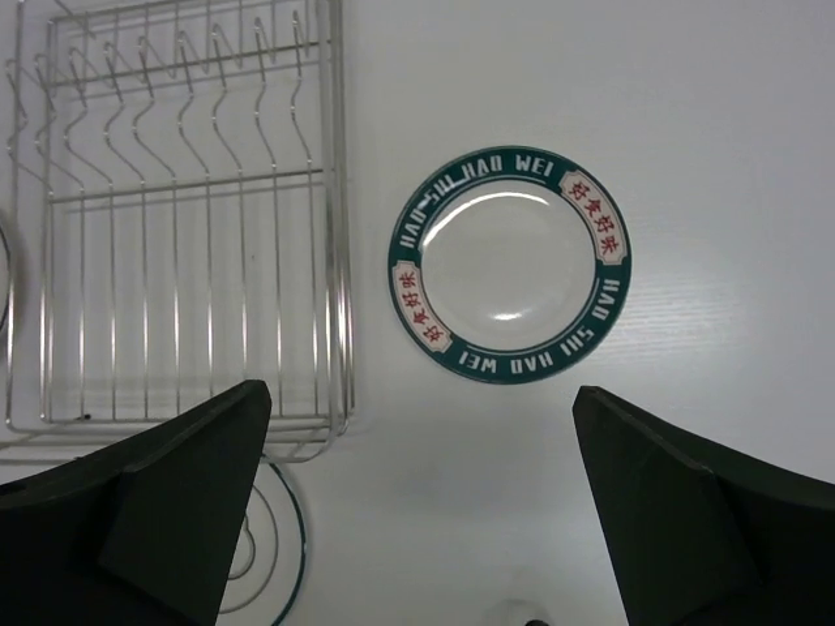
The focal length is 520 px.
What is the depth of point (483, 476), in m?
0.390
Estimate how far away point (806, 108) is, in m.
0.371
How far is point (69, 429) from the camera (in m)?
0.455
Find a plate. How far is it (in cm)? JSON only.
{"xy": [512, 251], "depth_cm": 39.8}
